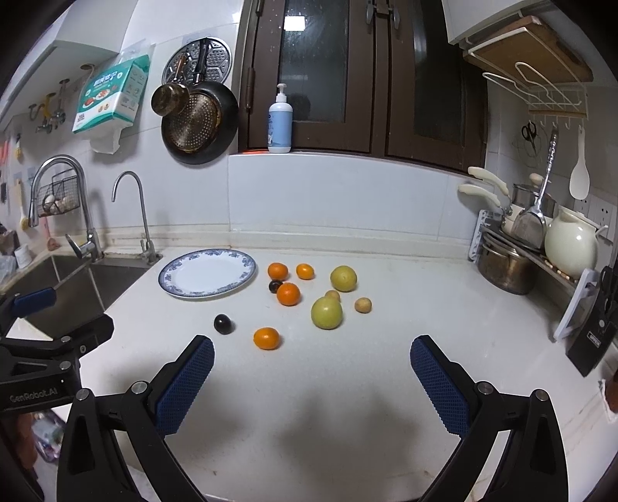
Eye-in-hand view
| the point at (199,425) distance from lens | 182 mm. |
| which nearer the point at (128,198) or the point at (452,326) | The point at (452,326). |
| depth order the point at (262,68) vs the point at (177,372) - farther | The point at (262,68). |
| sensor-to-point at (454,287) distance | 474 mm. |
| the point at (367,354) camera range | 297 mm. |
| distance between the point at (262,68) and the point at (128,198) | 542 mm. |
